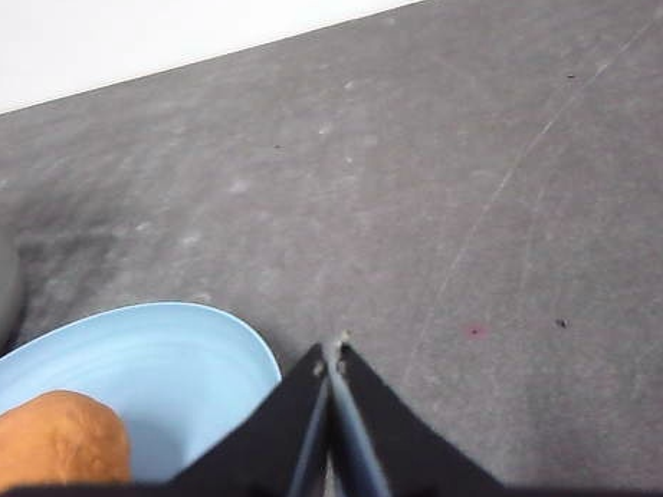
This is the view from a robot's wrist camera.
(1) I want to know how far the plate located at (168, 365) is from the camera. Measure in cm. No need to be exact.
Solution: 33 centimetres.
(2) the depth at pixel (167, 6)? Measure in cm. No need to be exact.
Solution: 73 centimetres.
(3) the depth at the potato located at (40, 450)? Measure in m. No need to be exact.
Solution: 0.23 metres.
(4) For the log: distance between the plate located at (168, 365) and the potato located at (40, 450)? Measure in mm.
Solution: 101 millimetres.
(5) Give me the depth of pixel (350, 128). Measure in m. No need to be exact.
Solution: 0.50 metres.
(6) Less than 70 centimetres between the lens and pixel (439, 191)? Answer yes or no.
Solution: Yes.
